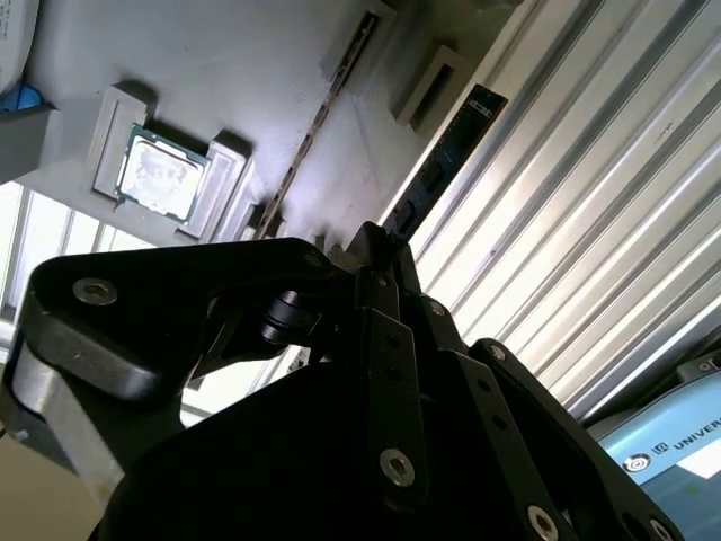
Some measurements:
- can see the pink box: NO.
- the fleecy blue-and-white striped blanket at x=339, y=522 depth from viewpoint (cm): Not in the image.
